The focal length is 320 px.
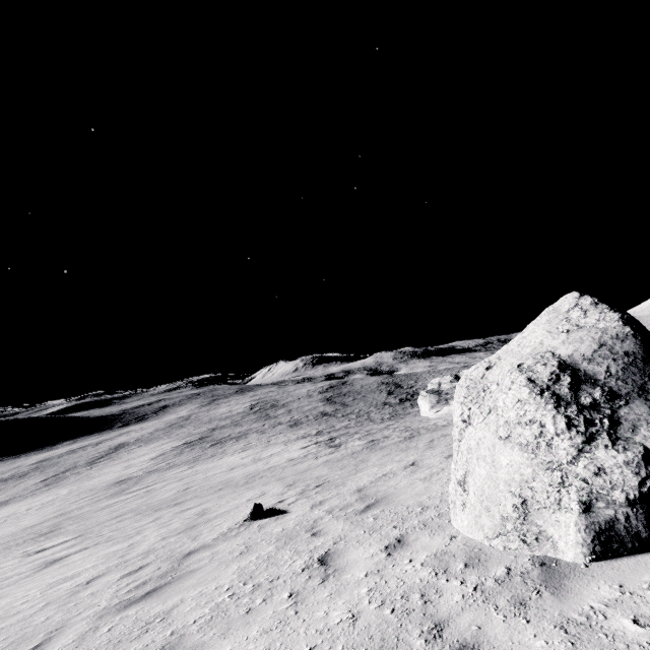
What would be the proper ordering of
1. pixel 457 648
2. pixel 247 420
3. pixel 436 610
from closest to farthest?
pixel 457 648, pixel 436 610, pixel 247 420

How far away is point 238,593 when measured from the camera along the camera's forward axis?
4391 mm

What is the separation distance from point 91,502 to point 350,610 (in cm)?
3077

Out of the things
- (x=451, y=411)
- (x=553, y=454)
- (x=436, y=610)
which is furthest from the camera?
(x=451, y=411)

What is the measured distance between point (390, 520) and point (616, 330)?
432cm

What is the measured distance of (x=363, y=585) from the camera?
3.62 metres

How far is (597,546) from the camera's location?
114 inches

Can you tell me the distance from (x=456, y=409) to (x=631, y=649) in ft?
9.84

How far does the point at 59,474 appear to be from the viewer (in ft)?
170

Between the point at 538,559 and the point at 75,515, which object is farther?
the point at 75,515

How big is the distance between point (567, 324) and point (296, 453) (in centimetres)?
2273

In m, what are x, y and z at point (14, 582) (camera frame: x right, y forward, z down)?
(-8.14, 8.53, 6.76)

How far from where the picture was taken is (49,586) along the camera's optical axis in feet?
24.2

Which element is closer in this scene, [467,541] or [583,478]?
[583,478]

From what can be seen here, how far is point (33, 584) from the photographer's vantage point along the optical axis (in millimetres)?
7910

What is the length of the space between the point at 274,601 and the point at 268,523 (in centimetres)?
408

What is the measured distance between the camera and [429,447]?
12375 millimetres

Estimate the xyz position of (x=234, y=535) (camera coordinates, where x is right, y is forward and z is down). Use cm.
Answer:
(-207, 742, 481)

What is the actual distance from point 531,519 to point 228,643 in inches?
133

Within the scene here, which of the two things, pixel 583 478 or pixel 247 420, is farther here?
pixel 247 420

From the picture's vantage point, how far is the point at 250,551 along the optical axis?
6.02m

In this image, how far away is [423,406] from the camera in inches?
1697

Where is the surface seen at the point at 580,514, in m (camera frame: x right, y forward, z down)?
(2.39, 3.04, 1.77)
